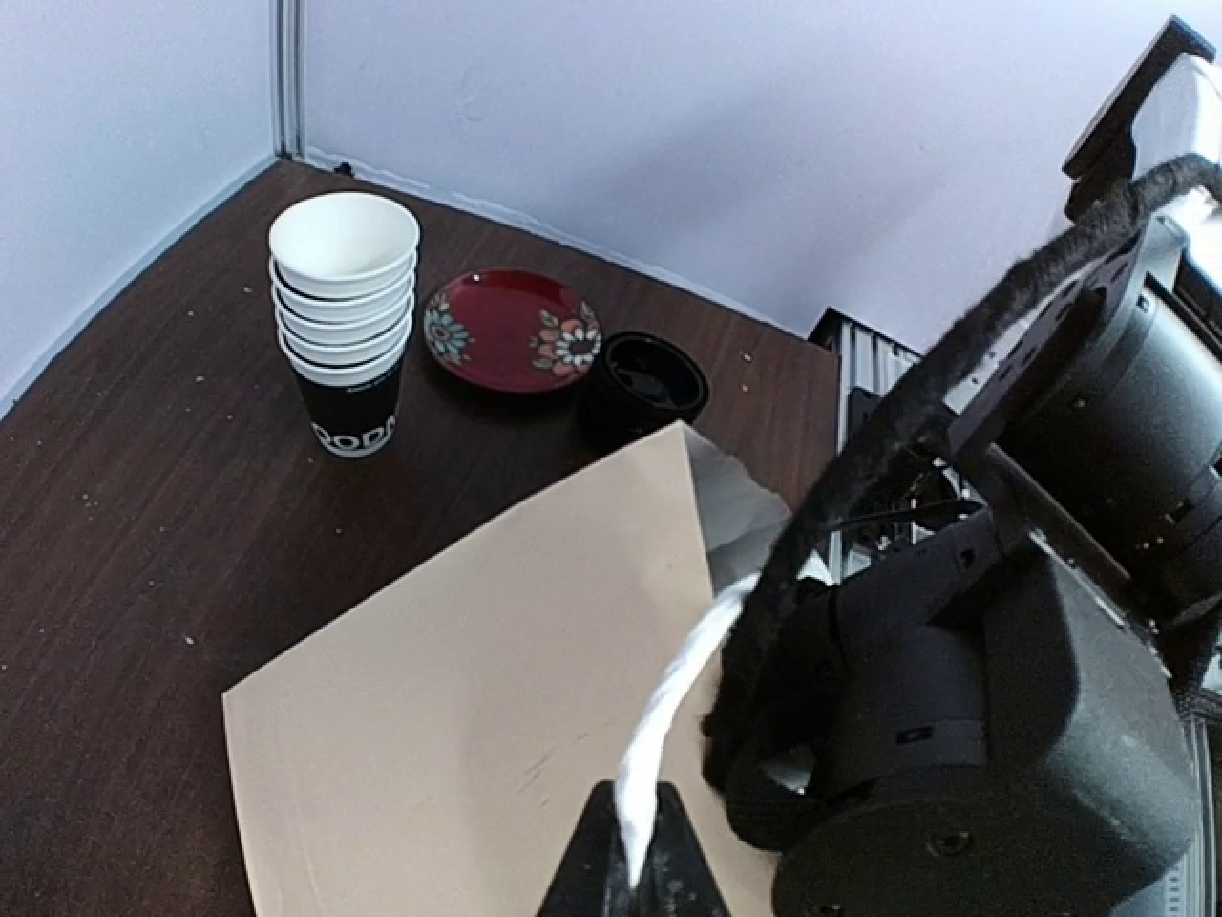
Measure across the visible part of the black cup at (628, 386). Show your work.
True size ≈ 9.6 cm
Endpoints: (580, 404), (695, 363)
Apparent size = √((695 − 580)² + (404 − 363)²) = 122 px
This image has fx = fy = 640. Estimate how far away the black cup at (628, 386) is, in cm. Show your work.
Depth = focal length × true size ÷ apparent size = 640 × 9.6 ÷ 122 = 50.4 cm
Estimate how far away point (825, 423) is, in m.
0.604
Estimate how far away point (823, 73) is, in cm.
50.8
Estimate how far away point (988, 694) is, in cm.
8.9
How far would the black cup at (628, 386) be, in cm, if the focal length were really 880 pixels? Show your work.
Depth = focal length × true size ÷ apparent size = 880 × 9.6 ÷ 122 = 69.2 cm
